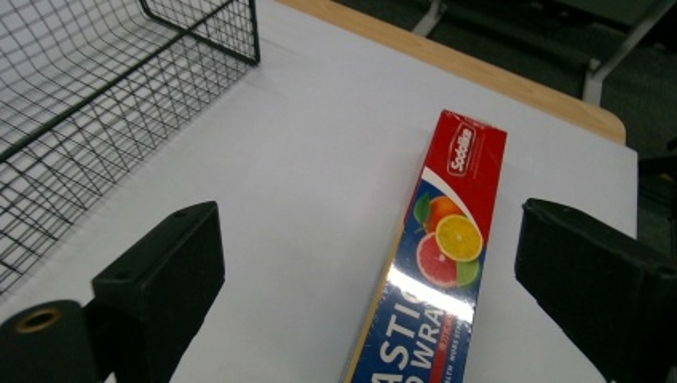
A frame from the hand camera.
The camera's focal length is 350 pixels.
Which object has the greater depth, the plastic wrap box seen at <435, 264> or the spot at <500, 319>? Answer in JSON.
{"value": "spot at <500, 319>"}

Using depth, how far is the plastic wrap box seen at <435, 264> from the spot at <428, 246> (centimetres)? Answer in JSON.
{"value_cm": 1.1}

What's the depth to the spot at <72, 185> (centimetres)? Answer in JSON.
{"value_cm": 25.7}

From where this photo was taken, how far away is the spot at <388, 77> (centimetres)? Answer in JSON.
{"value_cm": 37.1}

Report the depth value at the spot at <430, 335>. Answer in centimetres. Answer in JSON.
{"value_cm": 17.6}

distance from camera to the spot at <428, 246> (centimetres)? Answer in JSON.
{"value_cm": 20.3}

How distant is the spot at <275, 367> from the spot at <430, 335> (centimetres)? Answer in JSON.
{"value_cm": 9.9}

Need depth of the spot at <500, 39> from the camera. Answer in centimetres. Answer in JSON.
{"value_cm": 140.0}

